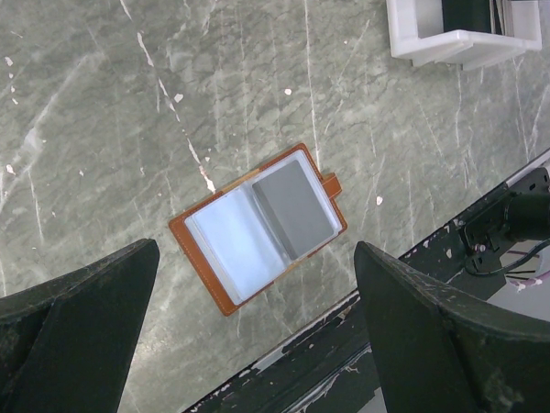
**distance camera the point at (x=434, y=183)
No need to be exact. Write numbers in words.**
Four hundred fifty millimetres.

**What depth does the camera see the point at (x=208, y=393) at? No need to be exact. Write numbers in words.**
Three hundred twenty-eight millimetres.

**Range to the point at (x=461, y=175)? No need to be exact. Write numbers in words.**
Four hundred seventy-one millimetres.

